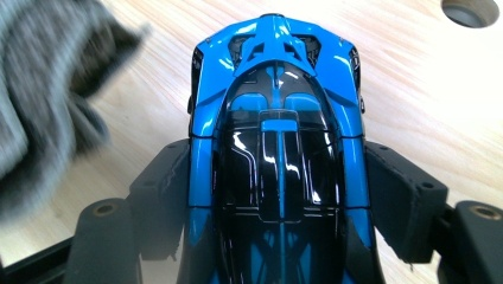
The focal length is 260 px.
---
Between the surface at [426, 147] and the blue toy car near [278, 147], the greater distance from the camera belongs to the surface at [426, 147].
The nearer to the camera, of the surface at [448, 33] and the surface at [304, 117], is the surface at [304, 117].
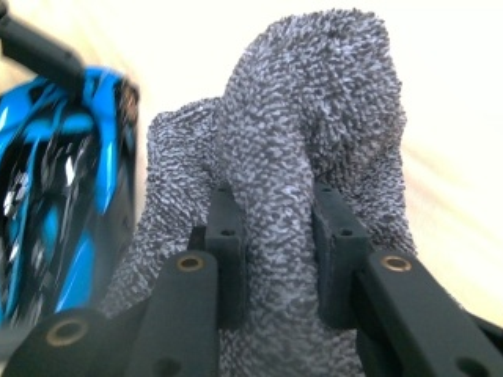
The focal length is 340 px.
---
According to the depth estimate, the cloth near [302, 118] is 0.080 meters from the camera.
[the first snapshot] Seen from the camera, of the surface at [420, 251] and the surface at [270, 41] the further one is the surface at [270, 41].
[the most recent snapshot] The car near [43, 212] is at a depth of 0.134 meters.
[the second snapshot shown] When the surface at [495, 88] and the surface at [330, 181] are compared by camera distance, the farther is the surface at [495, 88].
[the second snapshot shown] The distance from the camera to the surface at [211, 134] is 0.096 meters.
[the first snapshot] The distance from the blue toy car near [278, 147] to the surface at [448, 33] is 0.243 meters.
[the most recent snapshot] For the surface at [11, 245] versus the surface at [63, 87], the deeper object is the surface at [63, 87].
